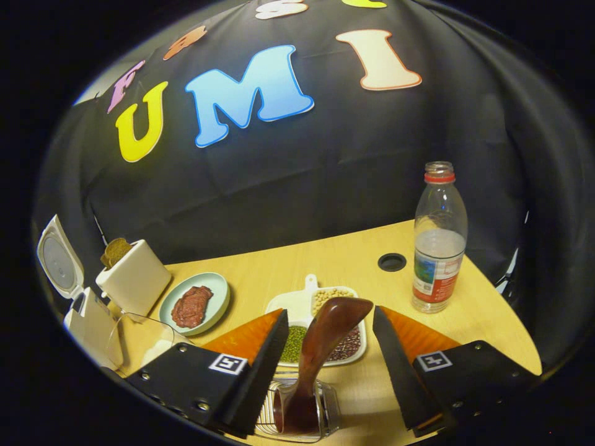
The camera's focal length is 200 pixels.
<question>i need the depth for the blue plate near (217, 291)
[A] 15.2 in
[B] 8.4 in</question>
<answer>[A]</answer>
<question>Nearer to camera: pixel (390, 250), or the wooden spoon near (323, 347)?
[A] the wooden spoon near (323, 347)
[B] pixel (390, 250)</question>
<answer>[A]</answer>
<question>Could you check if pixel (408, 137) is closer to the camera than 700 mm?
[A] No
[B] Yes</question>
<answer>[B]</answer>
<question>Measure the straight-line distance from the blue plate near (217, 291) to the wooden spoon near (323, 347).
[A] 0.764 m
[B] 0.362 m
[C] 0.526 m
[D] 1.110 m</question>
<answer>[B]</answer>
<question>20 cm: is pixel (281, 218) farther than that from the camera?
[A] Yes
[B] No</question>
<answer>[A]</answer>
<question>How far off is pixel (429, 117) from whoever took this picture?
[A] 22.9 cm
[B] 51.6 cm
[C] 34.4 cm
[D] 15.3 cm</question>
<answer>[C]</answer>
